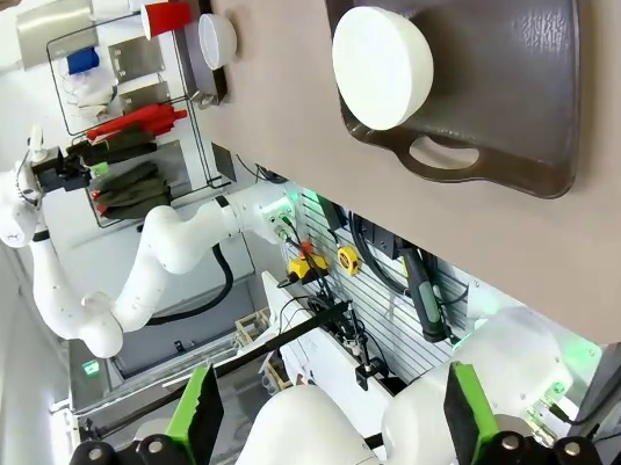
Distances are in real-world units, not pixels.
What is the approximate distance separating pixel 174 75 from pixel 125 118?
0.604 metres

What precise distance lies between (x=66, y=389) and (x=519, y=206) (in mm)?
4797

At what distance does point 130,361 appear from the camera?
451.9cm

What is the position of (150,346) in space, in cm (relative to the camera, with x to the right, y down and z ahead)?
(-189.6, 131.3, 458.9)

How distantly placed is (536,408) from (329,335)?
2.284 ft

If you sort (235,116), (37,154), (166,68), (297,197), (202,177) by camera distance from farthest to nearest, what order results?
(202,177) > (166,68) > (297,197) > (235,116) > (37,154)

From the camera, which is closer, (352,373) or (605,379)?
(605,379)

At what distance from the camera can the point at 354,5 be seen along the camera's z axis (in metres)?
0.410

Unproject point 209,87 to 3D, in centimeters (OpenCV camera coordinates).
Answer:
(-23.9, -34.4, 93.9)

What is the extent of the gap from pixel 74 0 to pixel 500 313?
382.5 centimetres

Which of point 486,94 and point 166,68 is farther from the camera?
point 166,68

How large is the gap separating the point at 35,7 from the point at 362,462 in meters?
3.919

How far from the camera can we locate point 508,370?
0.472 meters

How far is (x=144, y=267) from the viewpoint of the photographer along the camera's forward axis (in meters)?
1.027

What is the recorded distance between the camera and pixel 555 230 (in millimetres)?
301

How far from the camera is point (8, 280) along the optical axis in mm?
3334

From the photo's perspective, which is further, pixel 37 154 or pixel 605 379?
pixel 37 154

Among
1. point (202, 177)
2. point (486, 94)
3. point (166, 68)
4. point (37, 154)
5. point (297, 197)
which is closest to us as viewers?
point (486, 94)

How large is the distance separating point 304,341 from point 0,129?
133.66 inches

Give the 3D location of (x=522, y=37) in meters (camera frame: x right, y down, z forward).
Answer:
(0.154, -0.146, 0.260)

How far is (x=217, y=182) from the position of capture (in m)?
4.545

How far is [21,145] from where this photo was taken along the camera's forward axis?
3.082 meters

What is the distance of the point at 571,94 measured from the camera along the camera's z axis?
0.244 meters
